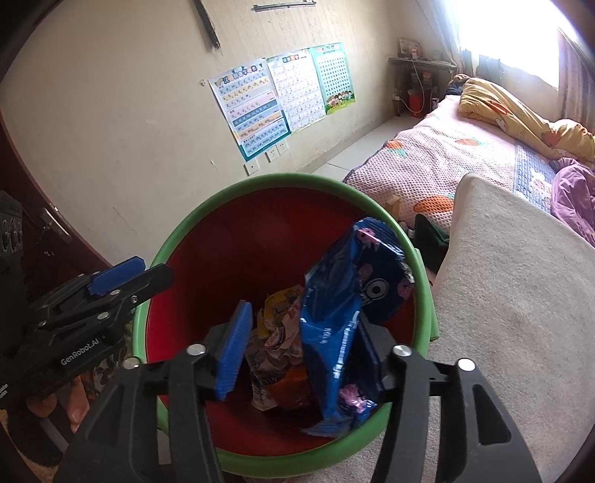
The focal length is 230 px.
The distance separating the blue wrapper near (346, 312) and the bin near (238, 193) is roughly 15.4 cm.
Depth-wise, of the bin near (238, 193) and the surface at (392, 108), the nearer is the bin near (238, 193).
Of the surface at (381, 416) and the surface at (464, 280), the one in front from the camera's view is the surface at (381, 416).
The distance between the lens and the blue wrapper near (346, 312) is 9.8 cm.
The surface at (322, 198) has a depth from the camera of 19.8 cm.
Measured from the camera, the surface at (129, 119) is 72.4 cm away.
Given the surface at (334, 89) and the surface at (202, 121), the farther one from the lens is the surface at (334, 89).
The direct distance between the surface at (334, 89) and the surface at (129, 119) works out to 142.4 cm.
